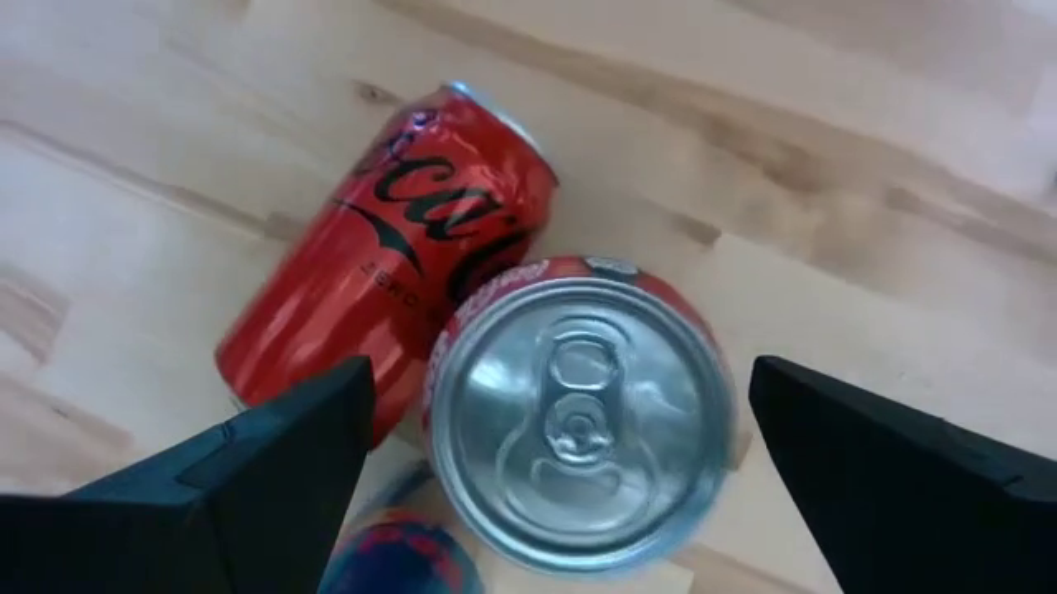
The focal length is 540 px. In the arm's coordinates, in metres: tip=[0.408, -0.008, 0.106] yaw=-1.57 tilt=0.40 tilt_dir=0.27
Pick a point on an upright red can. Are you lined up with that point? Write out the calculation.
Upright red can: at (578, 411)
Where the gripper would land: (579, 386)
Offset right in the image ≈ 0.001 m
Offset up in the image ≈ -0.003 m
Image right, in the arm's axes = (cos(yaw), sin(yaw)) = (cos(-1.57), sin(-1.57)) = (0.001, -1.000)
Image up, in the arm's axes = (-sin(yaw), cos(yaw)) = (1.000, 0.001)
Move = offset right × image right + offset up × image up = 0.001 × (0.001, -1.000) + (-0.003) × (1.000, 0.001) = (-0.003, -0.001) m
Goal = tip + move = (0.408, -0.008) + (-0.003, -0.001) = (0.405, -0.009) m
Distance to move = √((-0.003)² + (-0.001)²) = 0.003 m
Lined up (within 0.02 m)? 0.003 < 0.02, so yes
